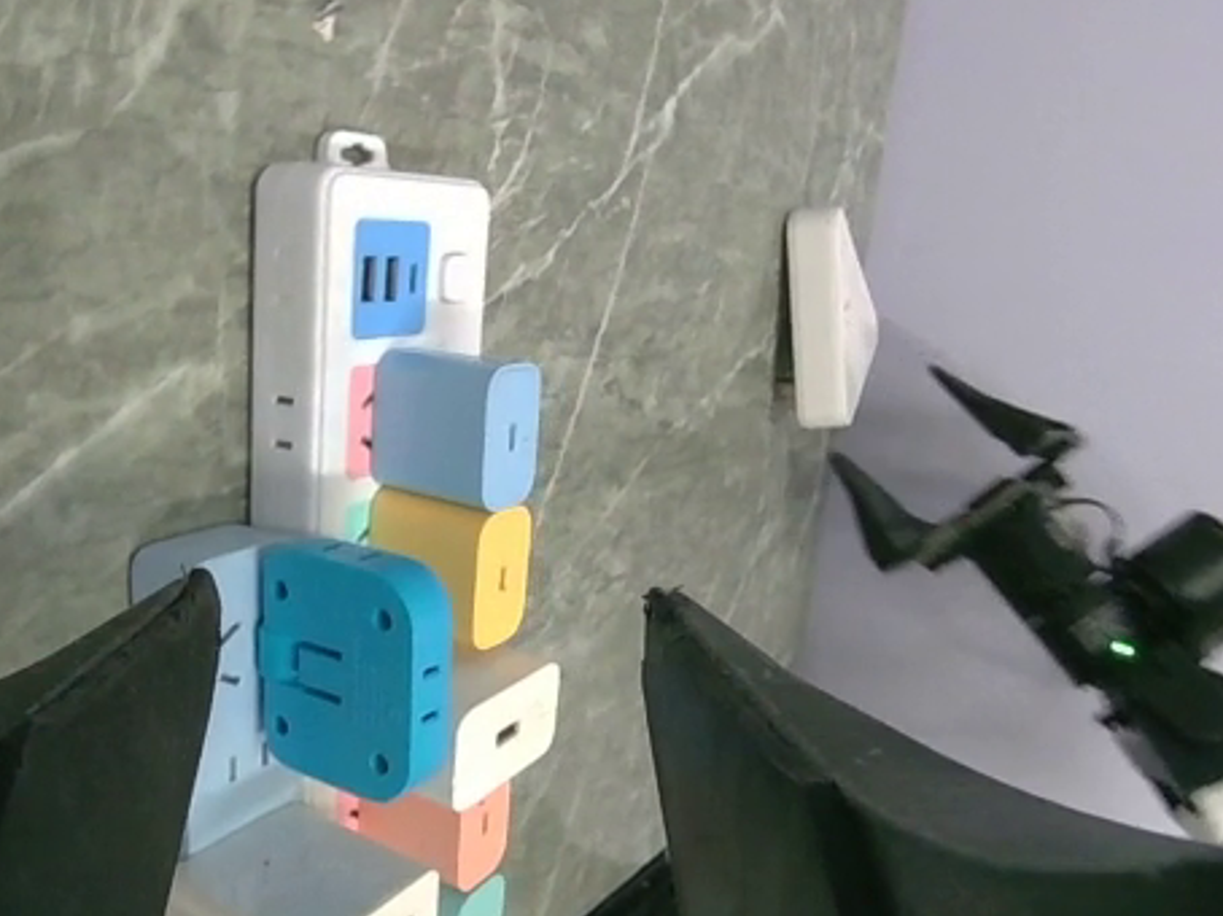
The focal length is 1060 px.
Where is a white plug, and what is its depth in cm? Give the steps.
Location: (836, 327)
Edge pixels: (826, 209), (839, 427)
Size in the image = √((839 − 826)² + (427 − 209)²) = 218 px
True size ≈ 13.3 cm
Distance from the camera = focal length × true size / size in the image = 1060 × 13.3 / 218 = 64.7 cm
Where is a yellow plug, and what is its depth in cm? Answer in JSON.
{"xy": [478, 553], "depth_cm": 30.2}
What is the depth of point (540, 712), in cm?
32.2
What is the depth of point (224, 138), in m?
0.291
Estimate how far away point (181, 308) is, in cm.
29.0
